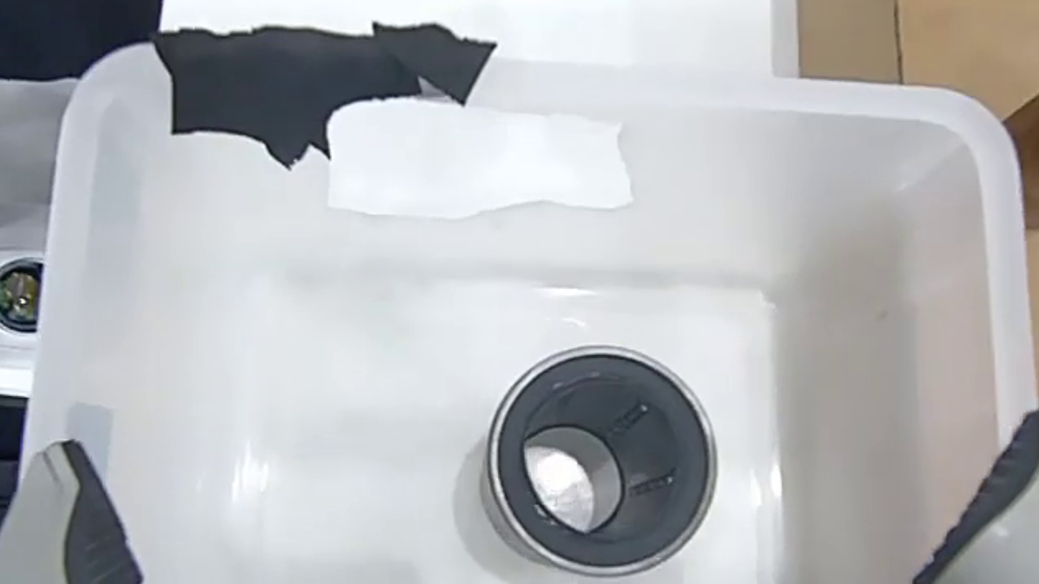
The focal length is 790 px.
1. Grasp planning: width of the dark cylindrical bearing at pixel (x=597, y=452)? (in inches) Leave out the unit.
2.0
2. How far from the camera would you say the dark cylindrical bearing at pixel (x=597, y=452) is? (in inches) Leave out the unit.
9.5
